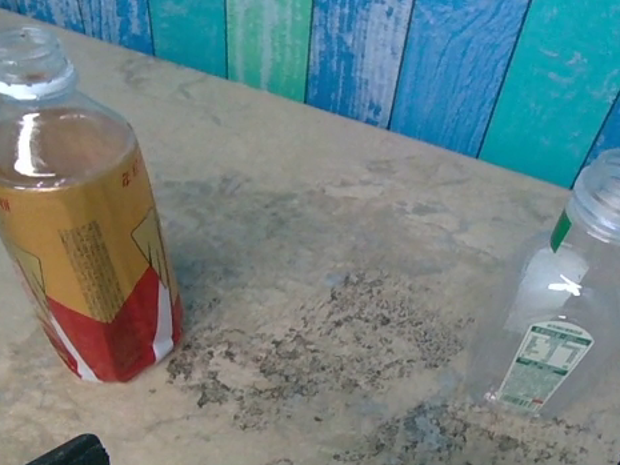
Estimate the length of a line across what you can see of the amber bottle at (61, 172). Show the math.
Actual size ≈ 17.7 cm
Edge pixels: (0, 32), (146, 366)
Apparent size = sqrt((146 - 0)^2 + (366 - 32)^2) = 365 px
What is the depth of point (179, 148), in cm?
46.1
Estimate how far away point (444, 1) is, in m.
0.44
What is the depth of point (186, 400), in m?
0.30
